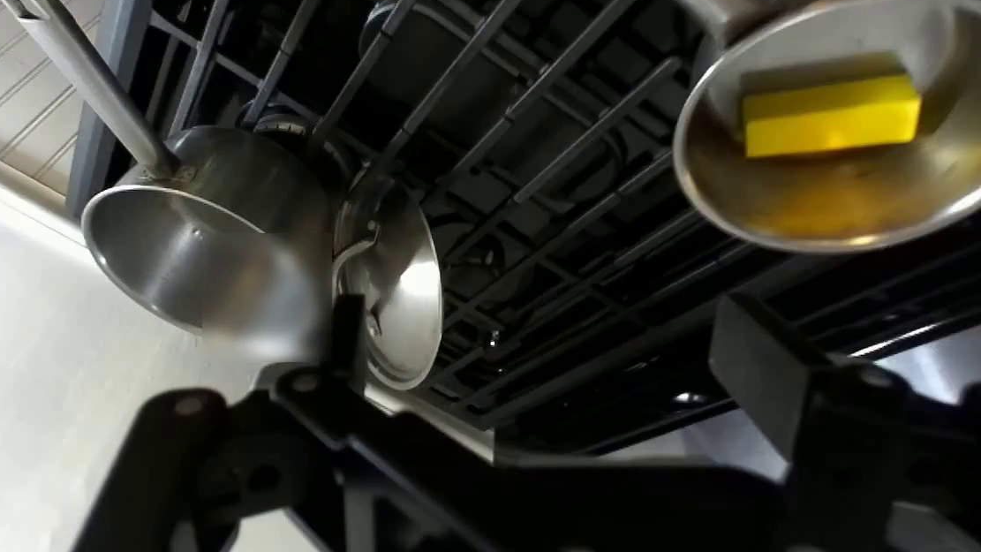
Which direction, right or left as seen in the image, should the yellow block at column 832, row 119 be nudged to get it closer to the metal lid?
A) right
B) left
B
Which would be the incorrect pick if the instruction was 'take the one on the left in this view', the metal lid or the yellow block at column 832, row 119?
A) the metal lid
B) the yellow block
B
